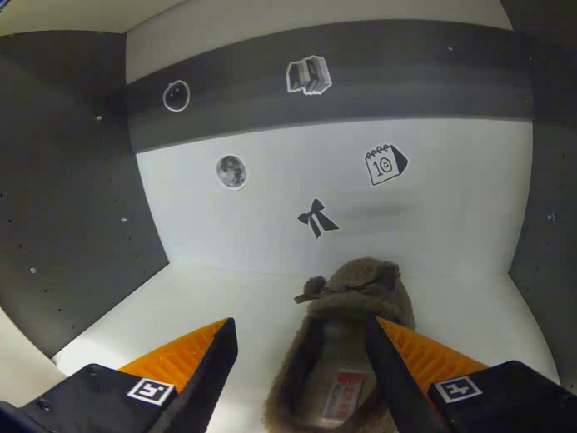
Operator: what depth is the surface at (296, 191) at
Robot: 28.9 centimeters
Operator: What's the depth of the surface at (215, 367) in this frame?
Robot: 9.9 centimeters
Operator: Estimate the distance between the camera and the surface at (432, 242).
Robot: 26.3 centimeters
